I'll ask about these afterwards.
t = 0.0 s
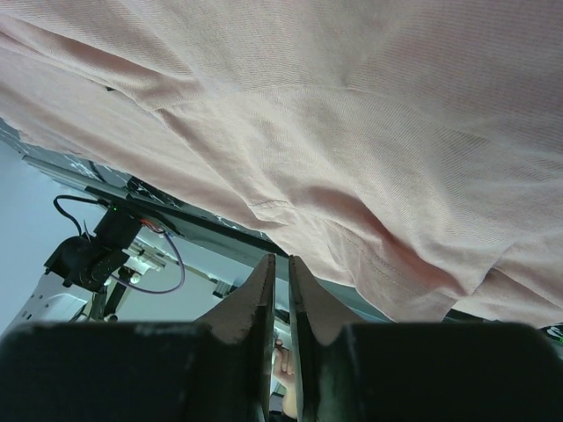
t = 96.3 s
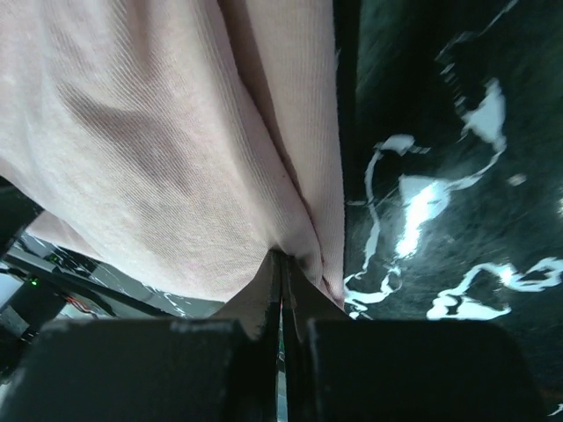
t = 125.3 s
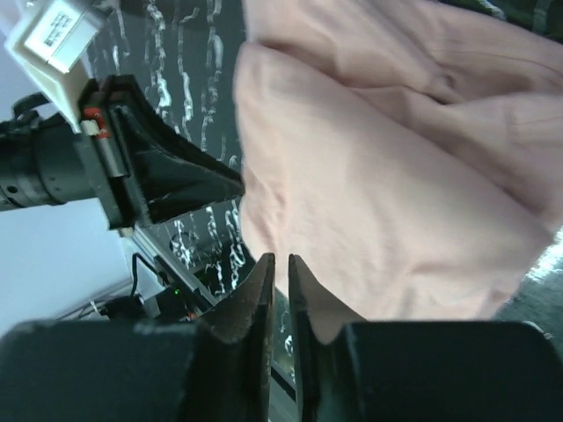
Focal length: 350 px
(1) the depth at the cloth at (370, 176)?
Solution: 182 millimeters
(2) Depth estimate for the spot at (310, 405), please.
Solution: 68 millimeters
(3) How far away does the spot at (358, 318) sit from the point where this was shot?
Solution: 81 millimeters
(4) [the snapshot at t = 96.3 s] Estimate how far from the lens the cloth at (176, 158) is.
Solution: 117 millimeters
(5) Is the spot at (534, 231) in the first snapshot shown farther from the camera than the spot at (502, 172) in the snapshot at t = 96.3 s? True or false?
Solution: True
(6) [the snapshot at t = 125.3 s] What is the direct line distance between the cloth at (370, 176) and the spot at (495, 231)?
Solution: 66 millimeters
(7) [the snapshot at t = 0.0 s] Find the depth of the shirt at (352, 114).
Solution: 123 millimeters
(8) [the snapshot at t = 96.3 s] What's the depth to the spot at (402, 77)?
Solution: 73 millimeters
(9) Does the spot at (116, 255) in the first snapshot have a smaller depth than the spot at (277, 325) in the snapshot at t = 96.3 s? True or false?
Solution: False
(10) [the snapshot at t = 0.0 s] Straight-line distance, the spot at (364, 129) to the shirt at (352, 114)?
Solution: 8 millimeters
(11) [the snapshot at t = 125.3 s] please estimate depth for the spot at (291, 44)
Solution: 211 millimeters
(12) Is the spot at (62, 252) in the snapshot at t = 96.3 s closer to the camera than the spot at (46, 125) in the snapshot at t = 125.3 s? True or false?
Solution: False
